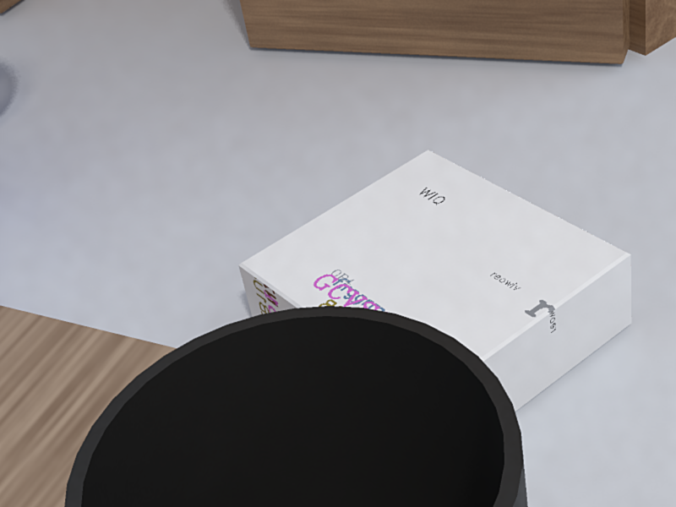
| the box at pixel column 456, row 270 distance to camera | 34 centimetres |
| viewer distance to the spot at column 120, row 367 | 37 centimetres |
| proximity winner the spot at column 383, row 429 vs the spot at column 94, row 165 | the spot at column 383, row 429 |
